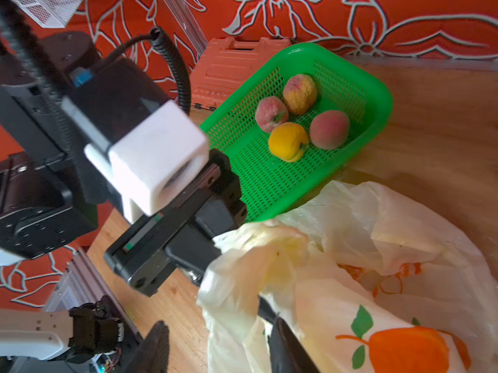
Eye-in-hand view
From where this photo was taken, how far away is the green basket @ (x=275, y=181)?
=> 502 mm.
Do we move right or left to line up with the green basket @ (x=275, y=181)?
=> Right.
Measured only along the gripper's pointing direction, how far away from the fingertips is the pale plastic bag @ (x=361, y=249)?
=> 210 mm.
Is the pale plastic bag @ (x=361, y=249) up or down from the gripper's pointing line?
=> Down.
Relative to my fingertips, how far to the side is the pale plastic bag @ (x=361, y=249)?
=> 195 mm to the right.
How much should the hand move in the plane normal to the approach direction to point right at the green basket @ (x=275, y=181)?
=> 109 mm to the right; 112 mm down.
